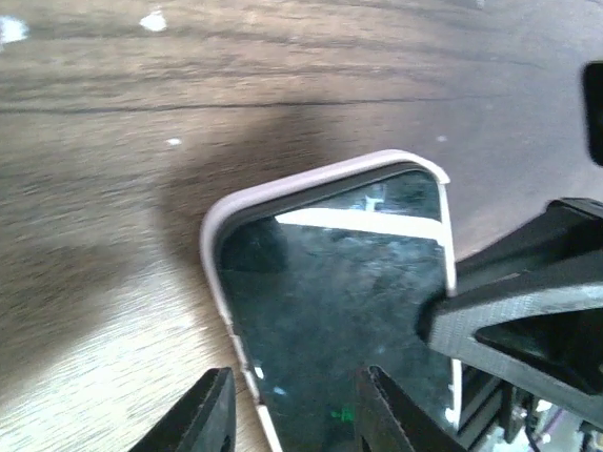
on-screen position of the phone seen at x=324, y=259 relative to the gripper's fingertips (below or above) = Above.
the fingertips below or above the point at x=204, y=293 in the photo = Below.
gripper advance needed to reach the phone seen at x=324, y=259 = 1.4 inches.
